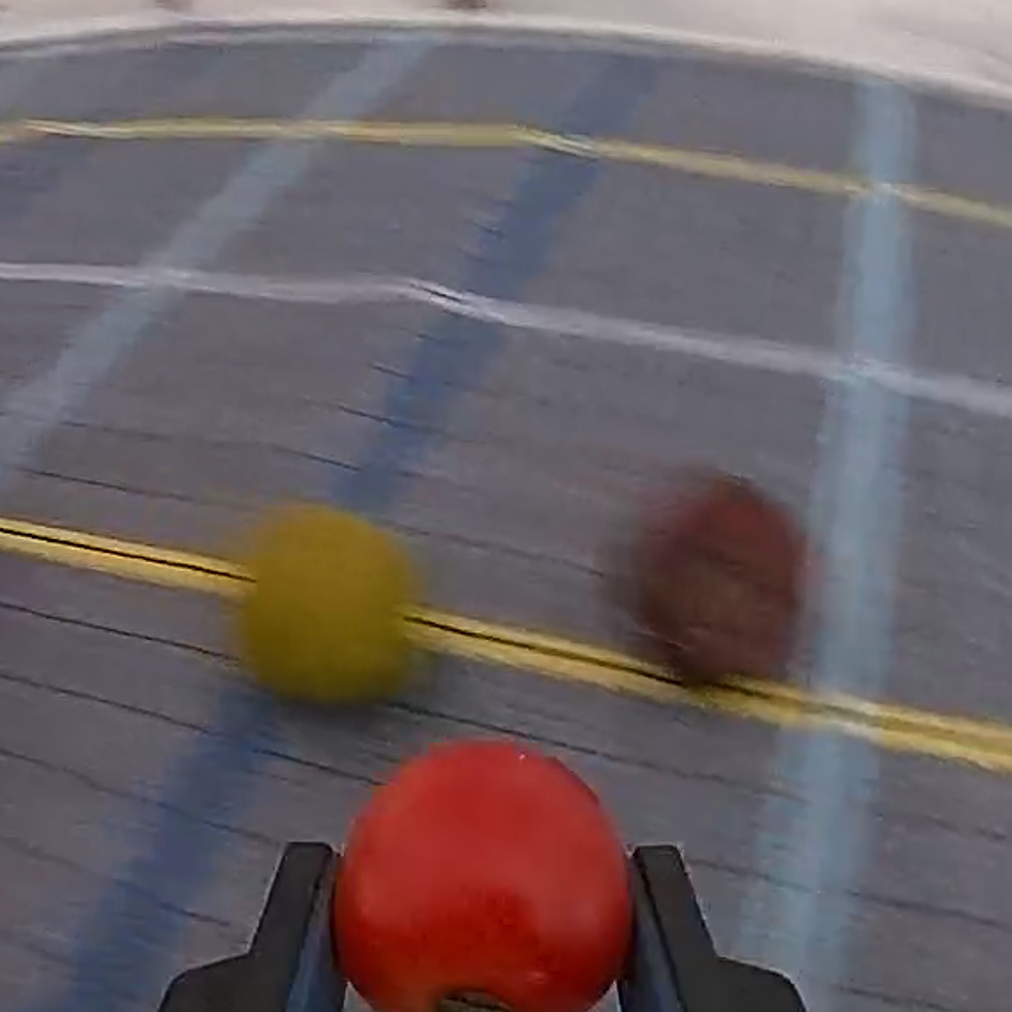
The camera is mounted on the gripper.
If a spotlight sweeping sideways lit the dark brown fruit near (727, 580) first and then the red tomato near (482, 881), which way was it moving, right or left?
left
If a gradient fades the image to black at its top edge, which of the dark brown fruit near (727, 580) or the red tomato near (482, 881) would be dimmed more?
the dark brown fruit
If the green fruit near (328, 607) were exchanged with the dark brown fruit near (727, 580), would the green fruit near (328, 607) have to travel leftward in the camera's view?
no
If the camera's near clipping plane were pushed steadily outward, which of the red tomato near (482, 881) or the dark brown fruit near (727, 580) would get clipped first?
the red tomato
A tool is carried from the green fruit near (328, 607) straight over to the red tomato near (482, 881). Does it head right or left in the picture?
right
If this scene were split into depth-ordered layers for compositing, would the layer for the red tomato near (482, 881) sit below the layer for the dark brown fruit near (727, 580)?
no
